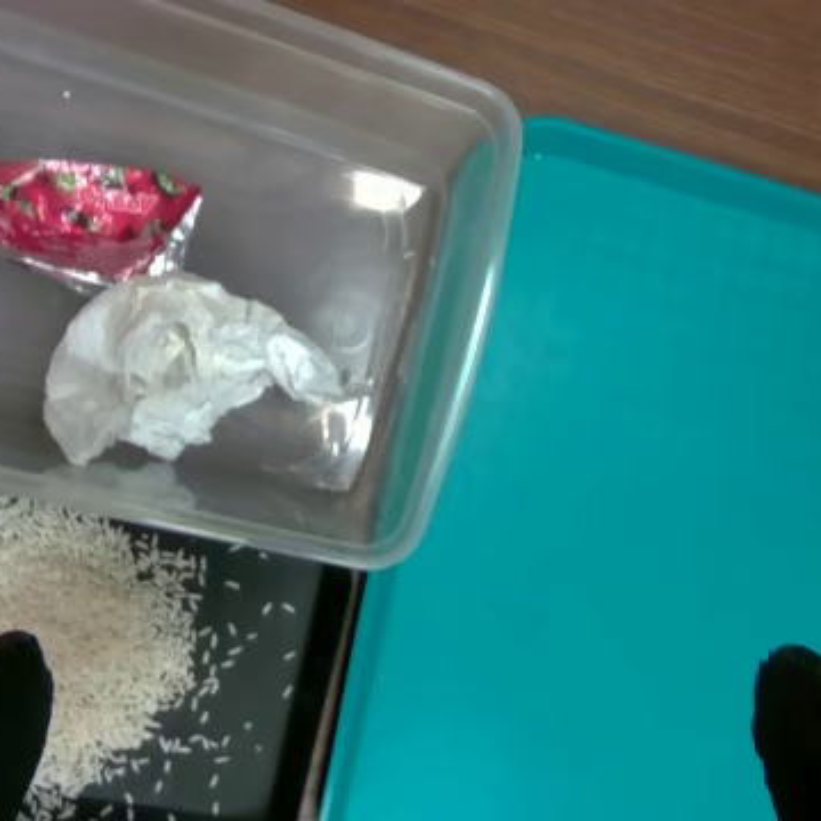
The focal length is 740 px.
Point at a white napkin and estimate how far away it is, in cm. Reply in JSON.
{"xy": [172, 352], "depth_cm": 32.3}
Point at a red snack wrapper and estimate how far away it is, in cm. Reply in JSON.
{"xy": [92, 220], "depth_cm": 32.8}
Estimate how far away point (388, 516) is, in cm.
29.8
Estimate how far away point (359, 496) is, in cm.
36.9
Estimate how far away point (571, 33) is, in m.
0.386
